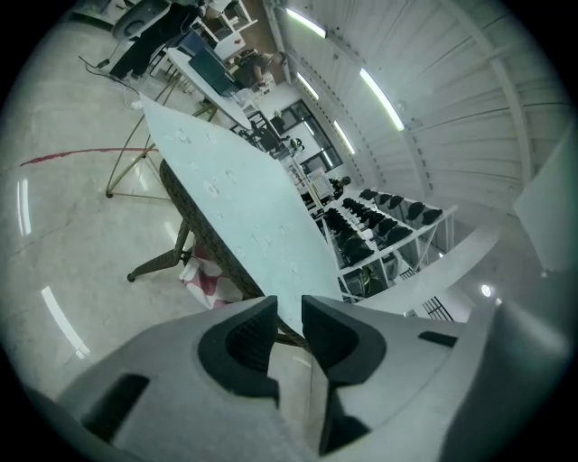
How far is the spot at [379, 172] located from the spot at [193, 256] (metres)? roughly 4.975 metres
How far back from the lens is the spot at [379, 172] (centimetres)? roughly 369.0 centimetres
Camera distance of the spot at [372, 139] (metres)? roughly 3.008 metres
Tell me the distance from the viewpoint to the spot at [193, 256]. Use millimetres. roughly 352 millimetres
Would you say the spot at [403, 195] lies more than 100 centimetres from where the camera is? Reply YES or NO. YES
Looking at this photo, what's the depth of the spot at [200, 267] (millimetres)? roughly 352 millimetres
